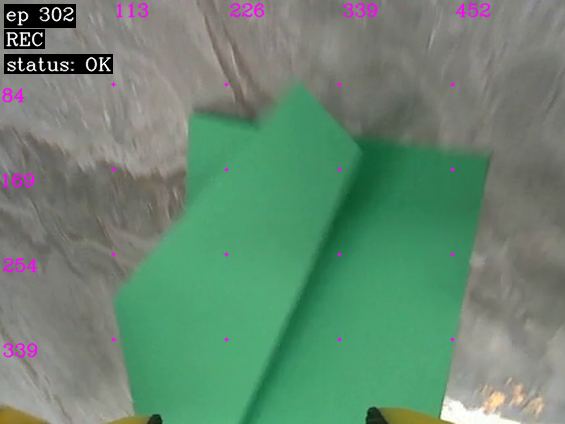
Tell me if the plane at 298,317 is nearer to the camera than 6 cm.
No.
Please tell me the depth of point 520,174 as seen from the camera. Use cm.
10.8
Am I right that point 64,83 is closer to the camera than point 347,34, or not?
No.
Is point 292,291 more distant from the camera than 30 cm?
No.
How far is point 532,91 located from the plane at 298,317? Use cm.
8.2
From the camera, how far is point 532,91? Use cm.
10.5
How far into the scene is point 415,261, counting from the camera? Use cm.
12.5
